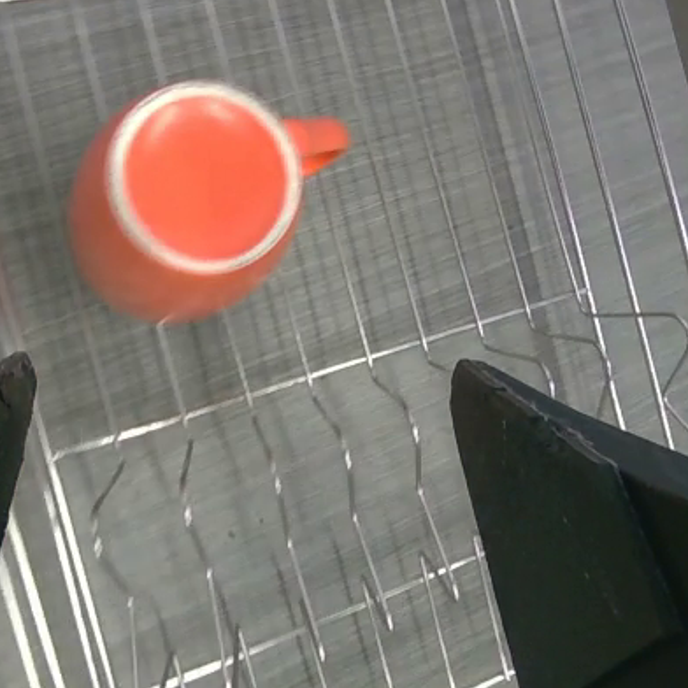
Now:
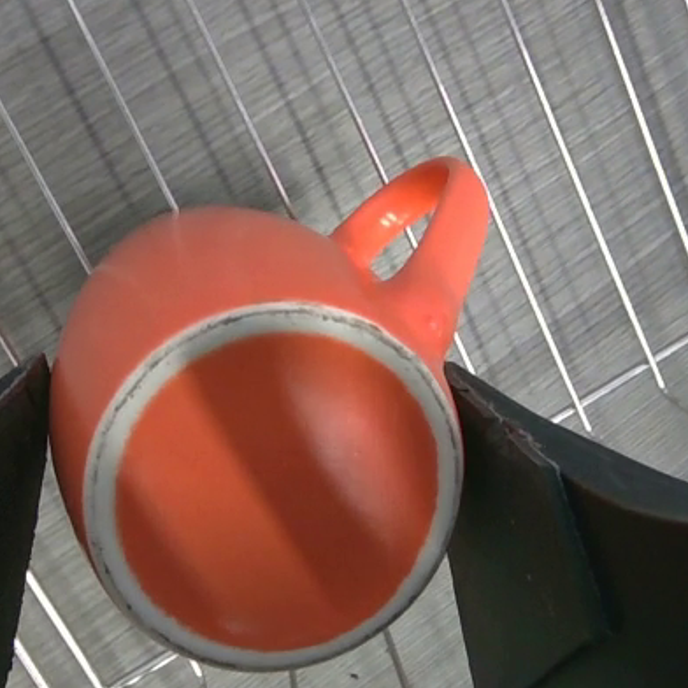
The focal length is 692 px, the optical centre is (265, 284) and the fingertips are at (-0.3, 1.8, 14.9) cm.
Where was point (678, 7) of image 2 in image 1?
[527, 113]
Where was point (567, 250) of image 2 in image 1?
[436, 251]
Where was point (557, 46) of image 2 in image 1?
[444, 115]
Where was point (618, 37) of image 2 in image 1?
[484, 121]
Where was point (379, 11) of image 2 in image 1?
[331, 66]
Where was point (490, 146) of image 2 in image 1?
[391, 167]
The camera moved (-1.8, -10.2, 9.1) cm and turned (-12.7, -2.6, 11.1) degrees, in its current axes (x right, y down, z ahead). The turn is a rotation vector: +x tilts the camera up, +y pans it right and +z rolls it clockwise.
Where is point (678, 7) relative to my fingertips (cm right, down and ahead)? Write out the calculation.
In image 1: (527, 113)
Lens distortion: small
Without the rotation = (527, 113) rotated by (12.7, 2.6, -11.1) degrees = (532, -125)
Disparity in x = 532 - 678 = -146 px
Pixels from centre = 532 - 265 = 267 px
Depth = (focal length * move right - pixels from centre * move ahead) / disparity = (692 * (-1.8) - 267 * 9.1) / (-146) = (-1245.6 - 2429.7) / (-146) = -3675.3 / (-146) = 25.2 cm
Right of the camera: about 15.3 cm
Down from the camera: about -10.2 cm
Offset = (right, down, depth) - fingertips = (15.3, -10.2, 25.2) - (-0.3, 1.8, 14.9) = (15.6, -12.0, 10.3) cm
If I closed now, would that point be between the fingertips? no
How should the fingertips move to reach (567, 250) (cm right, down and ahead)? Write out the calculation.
In image 1: (436, 251)
Lens distortion: small
Without the rotation = (436, 251) rotated by (12.7, 2.6, -11.1) degrees = (452, 55)
Disparity in y = 55 - 250 = -195 px
Pixels from centre = 55 - 284 = -229 px
Depth = (focal length * move down - pixels from centre * move ahead) / disparity = (692 * (-10.2) - (-229) * 9.1) / (-195) = (-7058.4 - (-2083.9)) / (-195) = -4974.5 / (-195) = 25.5 cm
Right of the camera = (x - centre x) * depth / focal length = (567 - 265) * 25.5 / 692 = 11.1 cm
Down from the camera = (y - centre y) * depth / focal length = (250 - 284) * 25.5 / 692 = -1.3 cm
Offset = (right, down, depth) - fingertips = (11.1, -1.3, 25.5) - (-0.3, 1.8, 14.9) = (11.4, -3.1, 10.6) cm
If I closed now, would that point be between the fingertips? no
